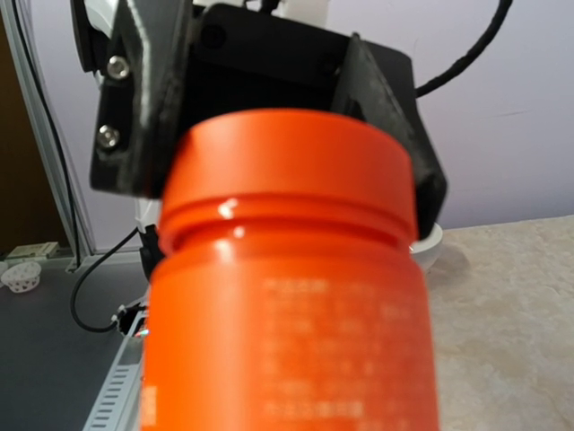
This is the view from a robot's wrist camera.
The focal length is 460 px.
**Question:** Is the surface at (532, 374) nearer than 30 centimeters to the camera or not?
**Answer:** no

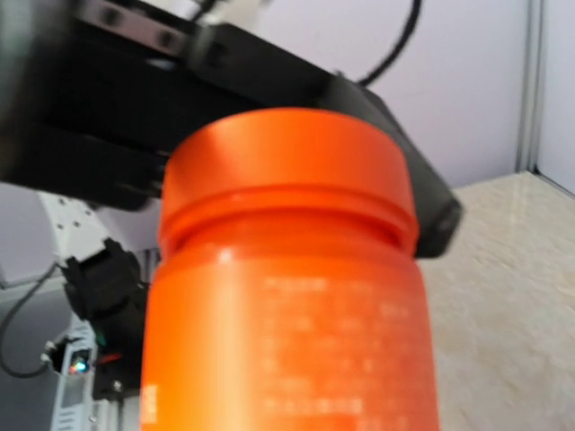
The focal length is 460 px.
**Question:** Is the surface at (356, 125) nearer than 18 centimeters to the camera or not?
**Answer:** yes

